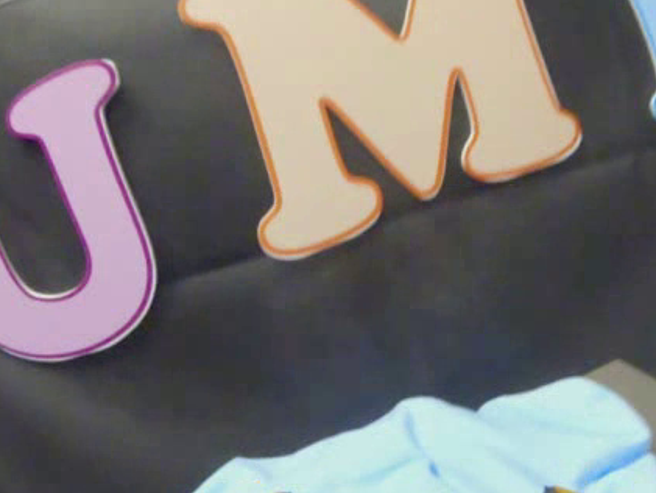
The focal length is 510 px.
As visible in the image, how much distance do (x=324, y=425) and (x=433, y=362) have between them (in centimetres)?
13.9

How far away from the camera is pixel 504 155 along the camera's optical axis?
1.583 feet

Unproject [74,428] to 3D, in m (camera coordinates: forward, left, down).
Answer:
(0.486, 0.293, 0.217)

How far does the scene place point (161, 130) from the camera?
0.440m

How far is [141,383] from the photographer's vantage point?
0.484m

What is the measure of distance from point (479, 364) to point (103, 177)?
439 mm

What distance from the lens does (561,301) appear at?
1.705 ft

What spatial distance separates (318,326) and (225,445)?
0.605 ft

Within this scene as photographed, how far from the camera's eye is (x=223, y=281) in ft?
1.553

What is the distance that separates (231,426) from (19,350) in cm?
25.2

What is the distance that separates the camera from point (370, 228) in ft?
1.576

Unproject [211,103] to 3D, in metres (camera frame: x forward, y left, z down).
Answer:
(0.439, 0.109, -0.147)

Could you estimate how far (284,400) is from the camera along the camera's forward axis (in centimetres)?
50.1

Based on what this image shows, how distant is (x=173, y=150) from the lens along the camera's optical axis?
44.5cm

